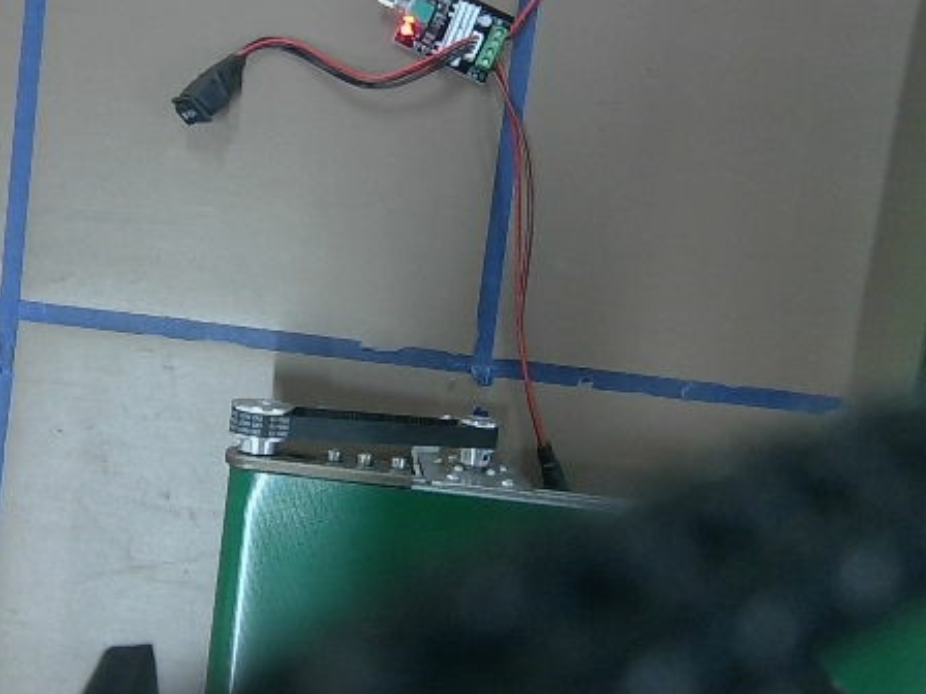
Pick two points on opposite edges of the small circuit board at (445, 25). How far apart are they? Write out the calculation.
True span ≈ 5.4 cm
Edges: (401, 3), (501, 53)
Apparent span = √((501 − 401)² + (53 − 3)²) = 112 px
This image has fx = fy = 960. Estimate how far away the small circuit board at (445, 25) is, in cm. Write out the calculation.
Distance = focal length × true span ÷ apparent span = 960 × 5.4 ÷ 112 = 46.3 cm
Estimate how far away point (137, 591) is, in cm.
48.8
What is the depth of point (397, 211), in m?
0.476
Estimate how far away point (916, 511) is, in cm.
16.0
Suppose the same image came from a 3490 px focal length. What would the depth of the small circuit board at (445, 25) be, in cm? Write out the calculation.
Distance = focal length × true span ÷ apparent span = 3490 × 5.4 ÷ 112 = 168.3 cm
